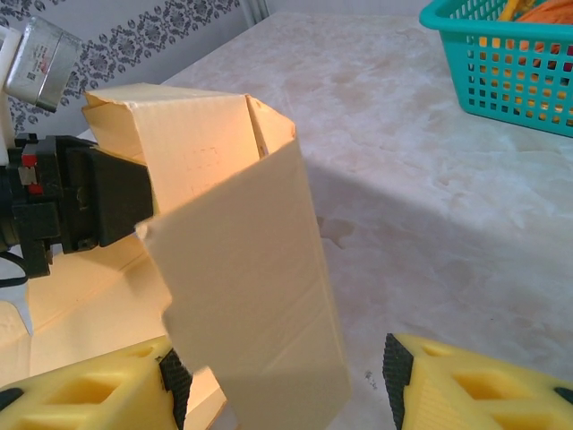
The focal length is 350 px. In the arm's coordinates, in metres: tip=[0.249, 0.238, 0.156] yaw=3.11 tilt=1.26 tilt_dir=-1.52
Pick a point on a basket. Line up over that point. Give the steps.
Basket: pixel (510, 67)
Going straight down, the gripper lands: below the picture
Gap right in the picture ~ 0.174 m
Gap up in the picture ~ 0.251 m
Picture right, in the arm's axes = (cos(yaw), sin(yaw)) = (cos(3.11), sin(3.11)) = (-1.000, 0.032)
Picture up, in the arm's axes = (-sin(yaw), cos(yaw)) = (-0.032, -1.000)
Move = gap right * picture right + gap up * picture up = 0.174 * (-1.000, 0.032) + 0.251 * (-0.032, -1.000) = (-0.182, -0.245) m
New position = tip + move = (0.249, 0.238) + (-0.182, -0.245) = (0.067, -0.007) m
Length of the move = sqrt((-0.182)**2 + (-0.245)**2) = 0.305 m
Already lined up (within 0.02 m)? 0.305 >= 0.02, so no
